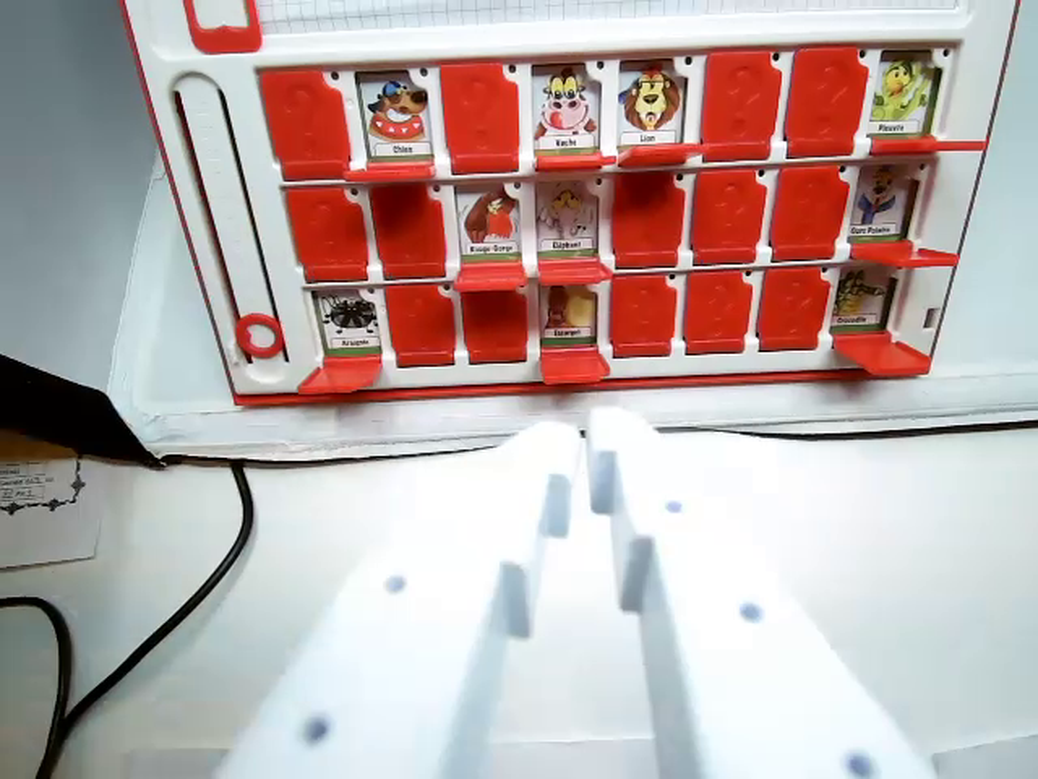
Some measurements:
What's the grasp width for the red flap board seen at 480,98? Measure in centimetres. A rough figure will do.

roughly 3 cm

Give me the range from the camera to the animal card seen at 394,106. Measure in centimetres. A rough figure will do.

The camera is 21 cm from the animal card seen at 394,106.

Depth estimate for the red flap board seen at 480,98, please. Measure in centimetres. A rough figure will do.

It's 21 cm away.

